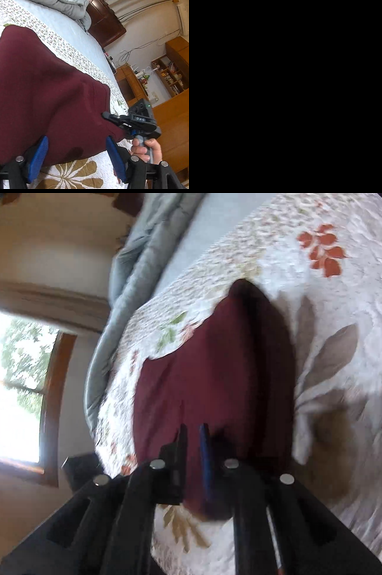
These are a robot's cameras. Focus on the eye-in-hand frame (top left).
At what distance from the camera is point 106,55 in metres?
1.809

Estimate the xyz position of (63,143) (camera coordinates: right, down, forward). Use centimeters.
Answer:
(-3.7, 5.8, 11.9)

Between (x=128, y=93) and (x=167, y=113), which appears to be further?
(x=128, y=93)

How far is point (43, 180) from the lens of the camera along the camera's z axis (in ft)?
0.270

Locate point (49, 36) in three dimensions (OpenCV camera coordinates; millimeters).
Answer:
(-147, -211, 326)

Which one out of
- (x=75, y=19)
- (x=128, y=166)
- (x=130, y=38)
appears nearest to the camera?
(x=128, y=166)

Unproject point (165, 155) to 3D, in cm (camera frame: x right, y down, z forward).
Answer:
(109.1, 82.2, 116.9)

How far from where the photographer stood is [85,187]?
0.401 ft

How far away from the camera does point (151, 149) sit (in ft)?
0.724

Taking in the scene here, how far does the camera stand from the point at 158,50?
2.151 m

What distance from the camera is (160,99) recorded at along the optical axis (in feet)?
6.885

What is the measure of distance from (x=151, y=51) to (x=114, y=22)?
1.183m

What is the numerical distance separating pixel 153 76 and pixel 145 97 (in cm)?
100.6

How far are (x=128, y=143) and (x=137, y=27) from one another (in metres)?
2.037

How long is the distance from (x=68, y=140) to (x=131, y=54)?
2.362 m

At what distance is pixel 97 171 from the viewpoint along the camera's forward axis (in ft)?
0.545

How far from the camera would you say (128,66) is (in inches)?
87.34

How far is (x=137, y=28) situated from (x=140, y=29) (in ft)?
0.258

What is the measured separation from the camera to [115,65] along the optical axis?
2.238 m

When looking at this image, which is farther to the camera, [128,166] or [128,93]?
[128,93]

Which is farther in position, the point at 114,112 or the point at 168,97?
the point at 168,97

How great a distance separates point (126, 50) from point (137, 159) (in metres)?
2.283

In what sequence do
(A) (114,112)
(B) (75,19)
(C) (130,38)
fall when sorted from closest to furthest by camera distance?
(A) (114,112), (B) (75,19), (C) (130,38)
